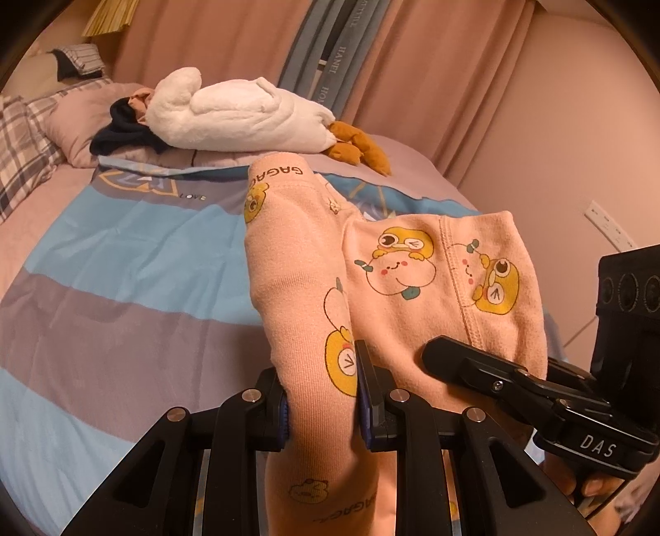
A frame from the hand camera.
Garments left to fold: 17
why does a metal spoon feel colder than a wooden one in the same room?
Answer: Metal conducts heat away from your hand faster than wood does.
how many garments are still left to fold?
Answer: There are 17 garments left to fold.
Is the pink cartoon-print garment at <417, 285> nearer to the point the photo was taken from than the striped bed at <124, 264>?
Answer: Yes
What's the camera depth reading for the spot at pixel <182, 344>? A rough figure will do.
Answer: Roughly 24 cm.
camera to the spot at pixel <501, 337> distance pls
A rough figure will do.
Answer: I'd estimate 11 cm.
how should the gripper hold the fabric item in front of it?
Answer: Pinch a fold gently, don't yank
depth from camera for the spot at pixel <364, 128>
A rough figure will do.
Answer: Its depth is about 130 cm.
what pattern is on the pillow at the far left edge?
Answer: Plaid check
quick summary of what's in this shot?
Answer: A black gripper is in front of a peach-pink fabric item with cartoon prints, over a bed with a white plush toy near the pillows.
